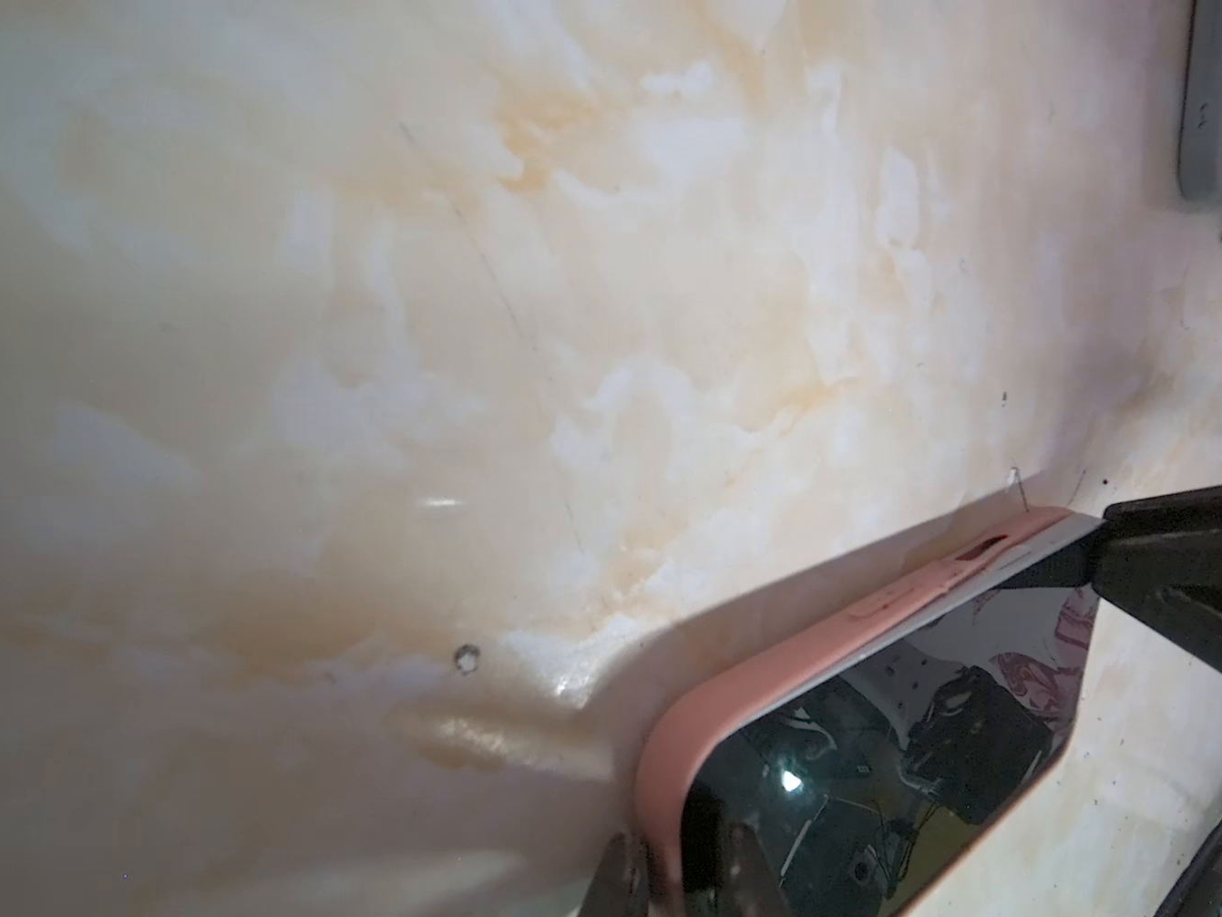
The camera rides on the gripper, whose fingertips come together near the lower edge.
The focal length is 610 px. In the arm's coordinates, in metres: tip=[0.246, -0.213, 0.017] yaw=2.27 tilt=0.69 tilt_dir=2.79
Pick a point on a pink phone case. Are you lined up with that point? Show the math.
Pink phone case: at (738, 681)
Where the gripper would land if lowered straight down: (672, 874)
Error right in the picture ≈ 0.017 m
Error up in the picture ≈ 0.023 m
Picture right, in the arm's axes = (cos(yaw), sin(yaw)) = (cos(2.27), sin(2.27)) = (-0.644, 0.765)
Picture up, in the arm's axes = (-sin(yaw), cos(yaw)) = (-0.765, -0.644)
Move = error right × picture right + error up × picture up = 0.017 × (-0.644, 0.765) + 0.023 × (-0.765, -0.644) = (-0.029, -0.002) m
New position = tip + move = (0.246, -0.213) + (-0.029, -0.002) = (0.217, -0.215) m
Length of the move = √((-0.029)² + (-0.002)²) = 0.029 m
Lined up (within 0.02 m)? 0.029 ≥ 0.02, so no
